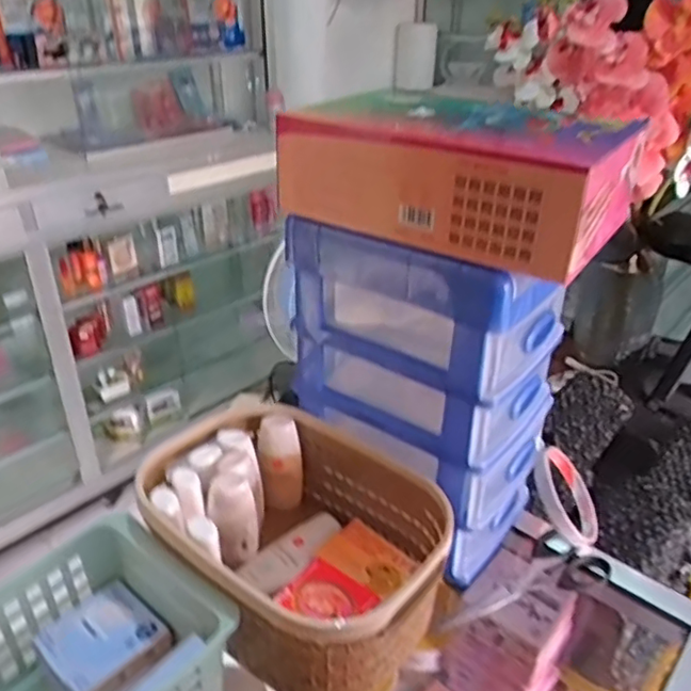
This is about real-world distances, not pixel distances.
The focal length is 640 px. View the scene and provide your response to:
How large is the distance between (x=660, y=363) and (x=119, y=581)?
3.238ft

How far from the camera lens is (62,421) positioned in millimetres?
1752

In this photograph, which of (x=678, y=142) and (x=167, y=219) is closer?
(x=678, y=142)

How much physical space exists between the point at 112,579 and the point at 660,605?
415mm

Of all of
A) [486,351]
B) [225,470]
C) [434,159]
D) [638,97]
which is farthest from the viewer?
[638,97]

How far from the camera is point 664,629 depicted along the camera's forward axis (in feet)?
1.638

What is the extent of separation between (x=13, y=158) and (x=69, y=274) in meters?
0.348

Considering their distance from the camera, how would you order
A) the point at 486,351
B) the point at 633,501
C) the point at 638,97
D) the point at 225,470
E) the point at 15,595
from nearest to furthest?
the point at 486,351 → the point at 225,470 → the point at 15,595 → the point at 633,501 → the point at 638,97

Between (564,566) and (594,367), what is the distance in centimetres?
74.5

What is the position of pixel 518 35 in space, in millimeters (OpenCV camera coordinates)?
(285, -510, 1061)

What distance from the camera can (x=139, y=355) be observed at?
1.962 m

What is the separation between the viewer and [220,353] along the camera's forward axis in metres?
2.275

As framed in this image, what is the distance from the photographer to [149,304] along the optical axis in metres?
1.869

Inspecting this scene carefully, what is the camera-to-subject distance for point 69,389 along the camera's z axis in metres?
1.741

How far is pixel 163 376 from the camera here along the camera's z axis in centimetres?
204.8

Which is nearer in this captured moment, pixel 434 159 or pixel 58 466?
pixel 434 159

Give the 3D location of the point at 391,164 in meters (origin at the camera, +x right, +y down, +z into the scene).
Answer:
(0.028, -0.109, 0.389)

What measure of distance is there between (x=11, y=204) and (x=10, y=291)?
0.712ft

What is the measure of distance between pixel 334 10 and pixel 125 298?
151.2 cm

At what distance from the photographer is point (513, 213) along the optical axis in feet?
1.195

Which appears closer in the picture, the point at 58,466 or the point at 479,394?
the point at 479,394

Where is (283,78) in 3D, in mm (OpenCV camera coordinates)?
(-229, -978, 2361)

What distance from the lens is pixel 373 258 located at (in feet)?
1.426
